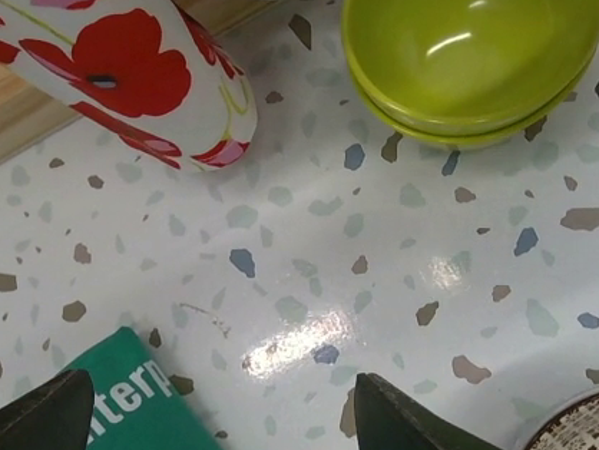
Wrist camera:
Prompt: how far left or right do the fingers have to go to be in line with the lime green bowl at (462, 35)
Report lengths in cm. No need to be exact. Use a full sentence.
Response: Centering the tool tip on the lime green bowl at (462, 35) calls for a sideways translation of 12 centimetres right.

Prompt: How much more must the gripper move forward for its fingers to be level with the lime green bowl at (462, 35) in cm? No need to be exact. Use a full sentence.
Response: Along where the gripper points, the separation between its tips and the lime green bowl at (462, 35) is 21 centimetres.

